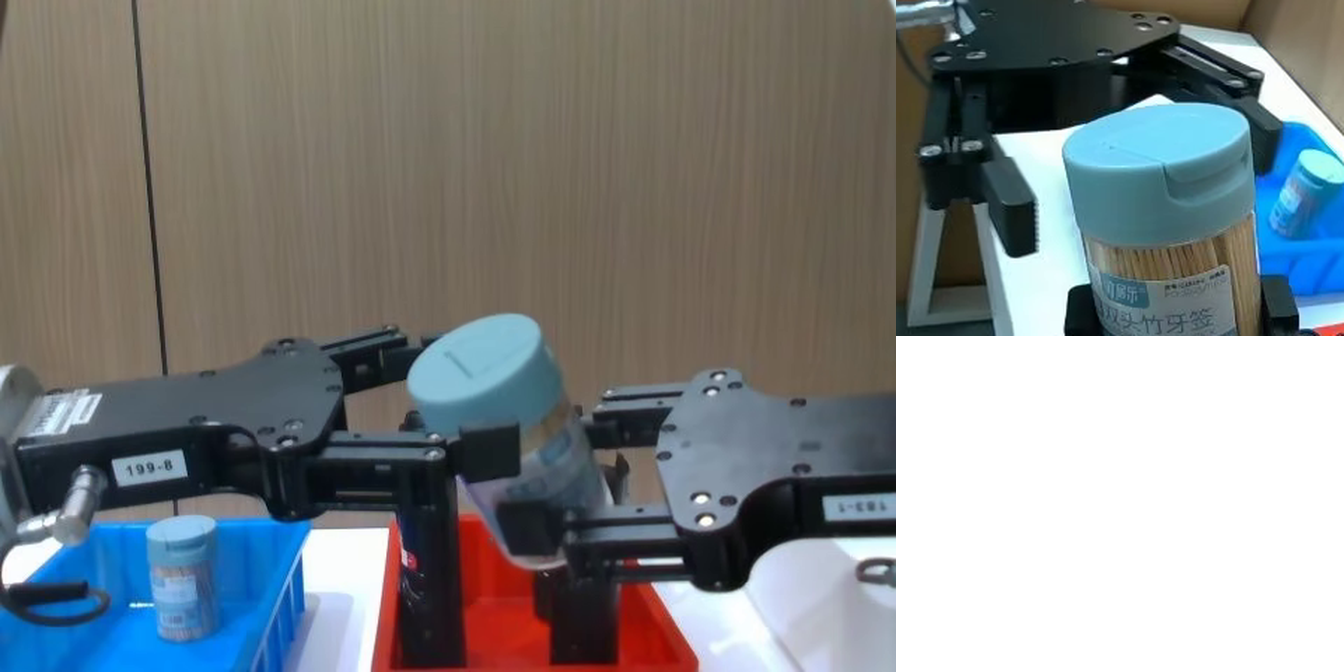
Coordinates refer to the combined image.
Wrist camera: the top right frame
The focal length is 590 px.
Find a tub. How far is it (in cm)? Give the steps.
Position in the image: (1162, 269)
Edge pixels: (1087, 269), (1257, 259)
Size in pixels = √((1257 - 1087)² + (269 - 259)²) = 170 px
True size ≈ 4.0 cm
Depth = focal length · true size / size in pixels = 590 · 4.0 / 170 = 13.9 cm
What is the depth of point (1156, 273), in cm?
12.7
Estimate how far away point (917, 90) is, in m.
0.808
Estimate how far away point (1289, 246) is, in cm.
45.1
